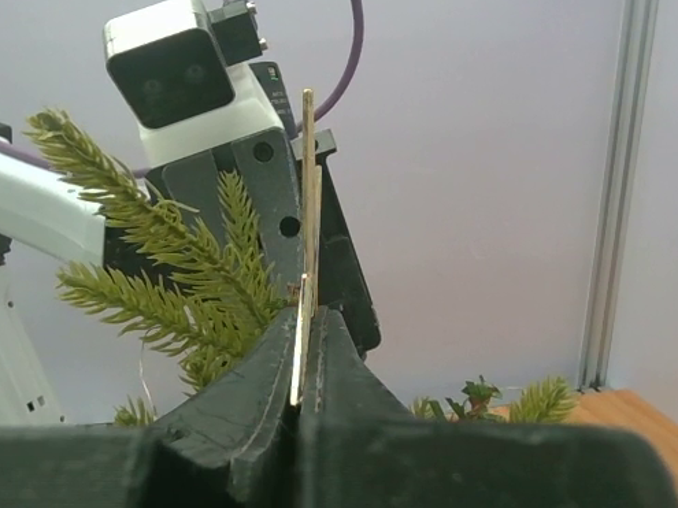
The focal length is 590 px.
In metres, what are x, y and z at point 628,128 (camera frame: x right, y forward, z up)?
(0.425, 0.869, 0.185)

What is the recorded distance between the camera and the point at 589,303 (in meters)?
0.964

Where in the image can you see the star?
(307,225)

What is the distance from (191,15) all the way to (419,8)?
2.069ft

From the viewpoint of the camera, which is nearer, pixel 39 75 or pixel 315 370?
pixel 315 370

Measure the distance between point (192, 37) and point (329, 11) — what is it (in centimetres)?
59.3

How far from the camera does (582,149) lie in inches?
34.86

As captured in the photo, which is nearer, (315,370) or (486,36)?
(315,370)

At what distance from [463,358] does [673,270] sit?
32.6 cm

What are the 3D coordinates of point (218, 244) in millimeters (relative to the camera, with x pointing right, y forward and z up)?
(-45, 218, 4)

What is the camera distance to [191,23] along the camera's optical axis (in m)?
0.209

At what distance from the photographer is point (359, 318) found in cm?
24.6

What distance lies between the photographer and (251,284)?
7.92 inches

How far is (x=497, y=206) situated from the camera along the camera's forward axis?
881 mm

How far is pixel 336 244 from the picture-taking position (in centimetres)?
24.5

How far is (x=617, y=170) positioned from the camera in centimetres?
89.1

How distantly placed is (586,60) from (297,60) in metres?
0.419

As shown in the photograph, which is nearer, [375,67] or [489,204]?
[375,67]
